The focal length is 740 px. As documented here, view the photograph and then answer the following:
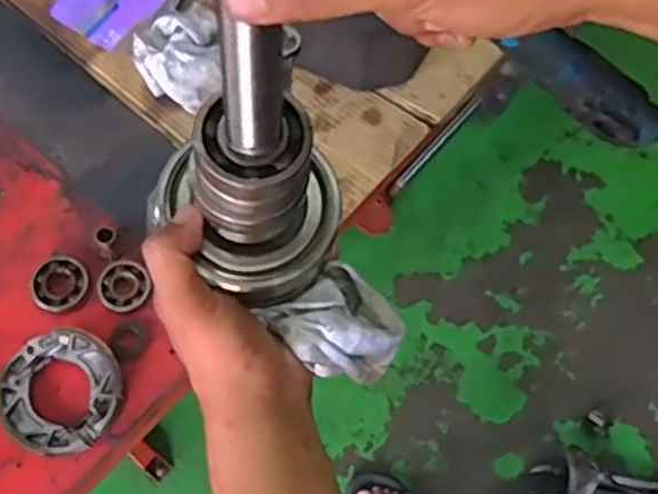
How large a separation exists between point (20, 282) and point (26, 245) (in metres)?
0.041

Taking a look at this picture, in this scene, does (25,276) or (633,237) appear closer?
(25,276)

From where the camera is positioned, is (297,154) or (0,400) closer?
(297,154)

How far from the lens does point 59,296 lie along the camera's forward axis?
0.731 m

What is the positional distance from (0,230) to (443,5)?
652mm

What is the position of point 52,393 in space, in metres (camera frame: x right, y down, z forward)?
(-0.273, 0.145, 0.696)

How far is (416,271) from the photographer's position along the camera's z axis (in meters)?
1.485

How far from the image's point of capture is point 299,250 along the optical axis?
40.2cm

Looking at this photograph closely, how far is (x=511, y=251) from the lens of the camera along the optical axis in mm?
1541

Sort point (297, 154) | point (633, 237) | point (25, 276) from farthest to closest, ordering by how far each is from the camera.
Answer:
point (633, 237) > point (25, 276) > point (297, 154)

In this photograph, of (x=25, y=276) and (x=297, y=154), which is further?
(x=25, y=276)

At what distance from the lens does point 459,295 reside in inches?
58.34

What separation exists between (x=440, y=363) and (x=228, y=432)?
110.1 cm

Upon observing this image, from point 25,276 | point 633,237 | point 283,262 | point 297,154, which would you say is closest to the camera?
point 297,154

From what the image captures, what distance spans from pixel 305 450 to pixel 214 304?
9.2cm

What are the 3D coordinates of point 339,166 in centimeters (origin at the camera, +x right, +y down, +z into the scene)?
(0.9, -8.5, 80.9)

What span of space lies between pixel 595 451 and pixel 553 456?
77 millimetres

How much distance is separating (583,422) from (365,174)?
0.855 metres

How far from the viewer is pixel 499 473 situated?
135.8cm

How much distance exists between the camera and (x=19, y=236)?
765 mm

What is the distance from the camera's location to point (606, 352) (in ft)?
4.862

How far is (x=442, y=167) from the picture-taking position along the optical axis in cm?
155.6

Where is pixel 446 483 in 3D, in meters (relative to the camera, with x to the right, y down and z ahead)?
(0.208, 0.428, 1.339)
